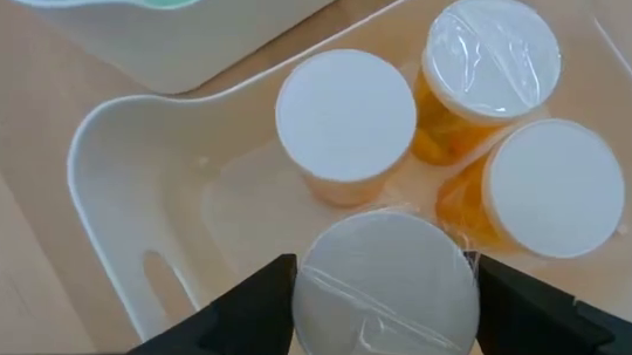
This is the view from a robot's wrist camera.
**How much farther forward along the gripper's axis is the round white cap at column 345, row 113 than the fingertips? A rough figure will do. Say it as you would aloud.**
one inch

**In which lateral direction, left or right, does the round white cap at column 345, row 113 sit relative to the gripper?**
left

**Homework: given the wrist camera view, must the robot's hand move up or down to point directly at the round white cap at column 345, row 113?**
up

